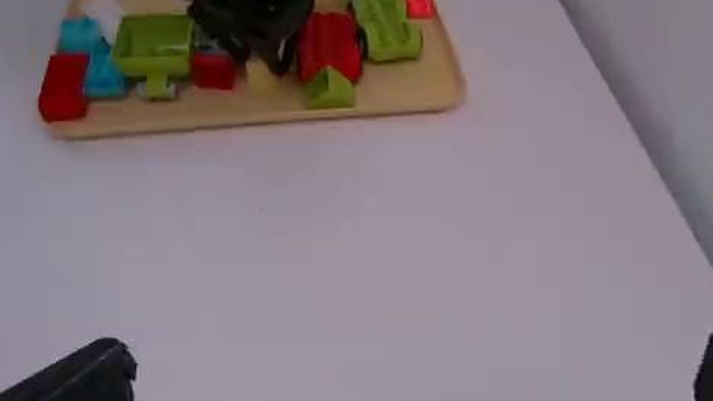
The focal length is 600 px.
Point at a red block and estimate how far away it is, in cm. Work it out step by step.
Position in the image: (61, 100)
Opposite edges: (42, 86), (82, 88)
Apparent span = √((82 − 42)² + (88 − 86)²) = 40 px
Physical span ≈ 3.3 cm
Distance = focal length × physical span / apparent span = 600 × 3.3 / 40 = 49.5 cm
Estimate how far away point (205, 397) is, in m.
0.371
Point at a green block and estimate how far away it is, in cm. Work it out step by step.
Position in the image: (330, 91)
Opposite edges: (306, 87), (353, 87)
Apparent span = 353 − 306 = 47 px
Physical span ≈ 4.3 cm
Distance = focal length × physical span / apparent span = 600 × 4.3 / 47 = 54.9 cm
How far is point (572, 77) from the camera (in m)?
0.617
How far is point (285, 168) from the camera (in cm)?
49.9
